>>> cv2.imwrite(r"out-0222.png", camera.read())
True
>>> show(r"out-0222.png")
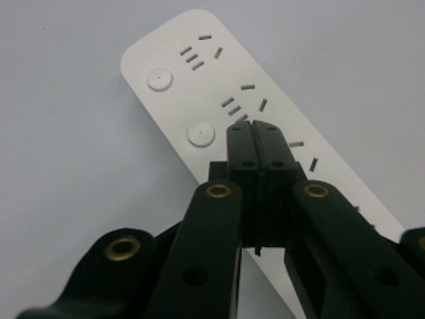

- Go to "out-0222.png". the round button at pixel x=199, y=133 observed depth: 16 cm.
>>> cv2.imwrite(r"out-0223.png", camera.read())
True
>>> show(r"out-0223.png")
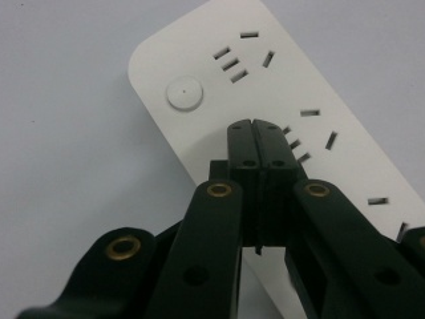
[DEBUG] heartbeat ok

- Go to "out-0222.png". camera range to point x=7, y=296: 18 cm.
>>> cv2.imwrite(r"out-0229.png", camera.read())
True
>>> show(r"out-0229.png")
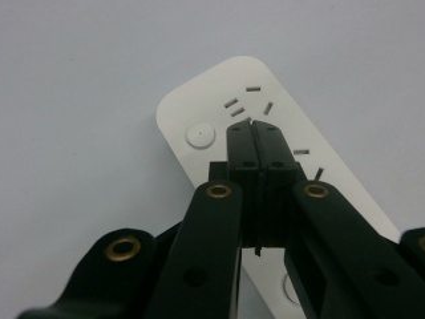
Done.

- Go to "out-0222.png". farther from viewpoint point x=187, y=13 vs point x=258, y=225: Point x=187, y=13.
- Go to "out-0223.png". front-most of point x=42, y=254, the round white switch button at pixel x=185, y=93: The round white switch button at pixel x=185, y=93.
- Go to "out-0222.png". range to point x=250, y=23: 21 cm.
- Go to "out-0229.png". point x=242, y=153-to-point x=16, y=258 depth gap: 8 cm.
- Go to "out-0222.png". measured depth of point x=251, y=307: 16 cm.
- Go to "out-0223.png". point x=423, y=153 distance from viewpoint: 14 cm.
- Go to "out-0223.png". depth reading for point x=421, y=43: 15 cm.
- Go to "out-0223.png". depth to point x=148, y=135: 15 cm.
